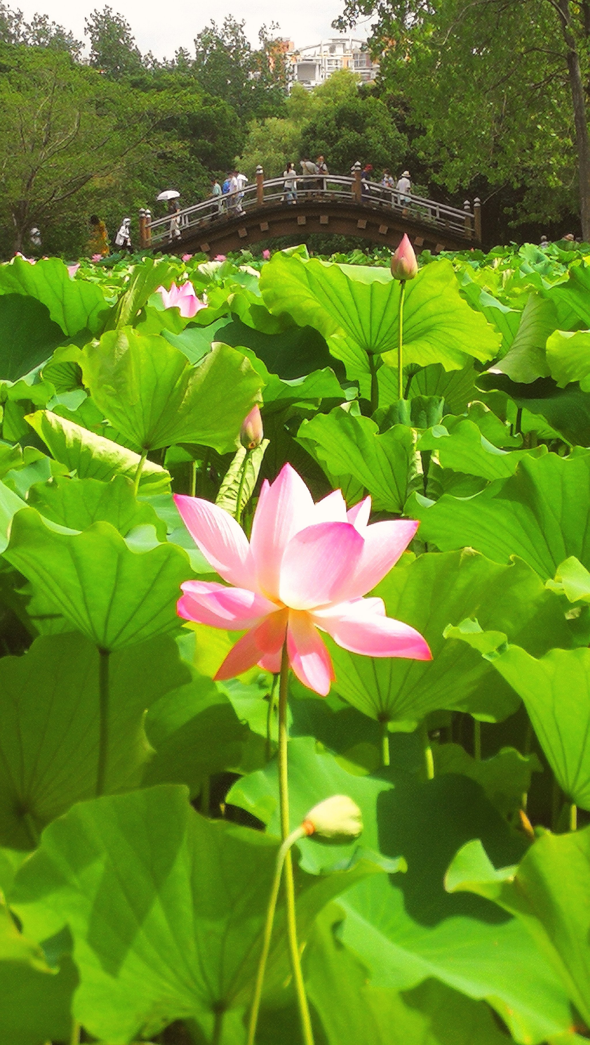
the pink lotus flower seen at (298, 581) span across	18 cm.
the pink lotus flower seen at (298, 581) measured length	26 cm.
